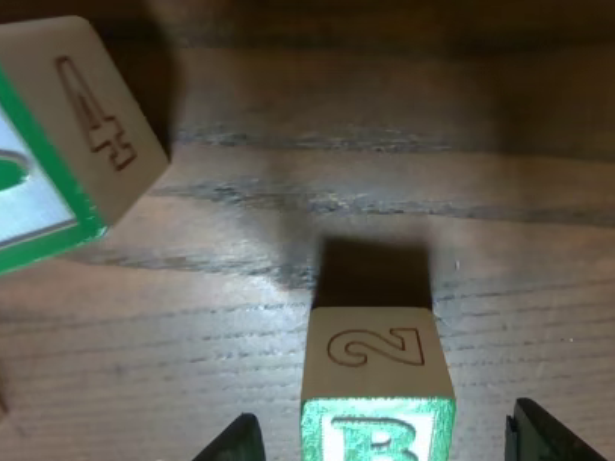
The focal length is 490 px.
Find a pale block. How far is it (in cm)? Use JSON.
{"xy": [377, 386], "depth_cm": 9.5}
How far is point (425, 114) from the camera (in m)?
0.097
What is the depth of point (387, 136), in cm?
9.8
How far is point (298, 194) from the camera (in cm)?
10.4
